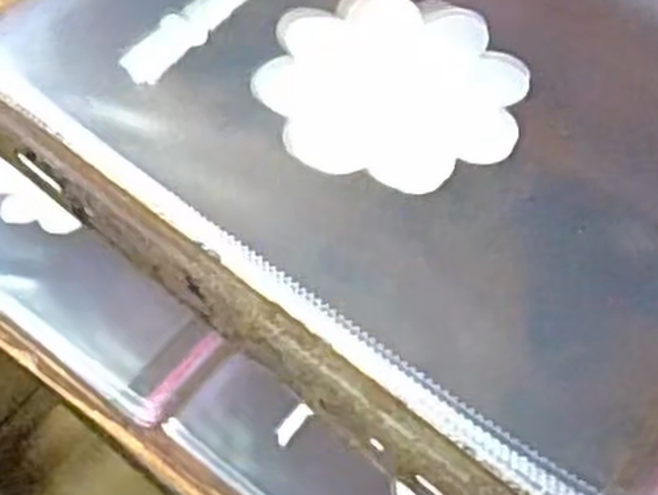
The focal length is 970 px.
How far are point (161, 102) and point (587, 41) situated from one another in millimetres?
211

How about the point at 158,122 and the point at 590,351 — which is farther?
the point at 158,122

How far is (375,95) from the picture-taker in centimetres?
46.7

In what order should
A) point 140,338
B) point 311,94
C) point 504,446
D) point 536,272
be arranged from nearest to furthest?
point 504,446 < point 536,272 < point 311,94 < point 140,338

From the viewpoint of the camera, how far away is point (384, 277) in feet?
1.361

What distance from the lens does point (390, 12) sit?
496 mm

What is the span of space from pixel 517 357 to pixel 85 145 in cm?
21.7

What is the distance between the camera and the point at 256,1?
501mm

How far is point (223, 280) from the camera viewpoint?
0.421 m

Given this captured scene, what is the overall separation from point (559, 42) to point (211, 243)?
0.201 meters

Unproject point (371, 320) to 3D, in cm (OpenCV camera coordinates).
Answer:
(1.7, 3.0, 40.5)

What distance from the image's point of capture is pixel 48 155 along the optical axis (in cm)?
46.2

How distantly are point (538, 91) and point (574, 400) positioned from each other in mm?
159

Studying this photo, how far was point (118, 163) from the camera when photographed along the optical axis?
0.444 m

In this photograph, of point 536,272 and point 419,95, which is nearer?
point 536,272

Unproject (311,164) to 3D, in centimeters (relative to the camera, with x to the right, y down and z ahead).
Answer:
(-0.8, -3.8, 44.6)

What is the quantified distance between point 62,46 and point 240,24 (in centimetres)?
8.9

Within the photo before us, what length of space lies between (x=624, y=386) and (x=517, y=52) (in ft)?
0.585

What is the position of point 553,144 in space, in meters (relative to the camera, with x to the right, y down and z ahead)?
(0.104, -0.048, 0.453)

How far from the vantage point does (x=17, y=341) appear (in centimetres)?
74.8

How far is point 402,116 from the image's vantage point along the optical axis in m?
0.460

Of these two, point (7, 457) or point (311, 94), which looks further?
point (7, 457)

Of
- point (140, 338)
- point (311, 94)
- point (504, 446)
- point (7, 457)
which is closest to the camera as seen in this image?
point (504, 446)
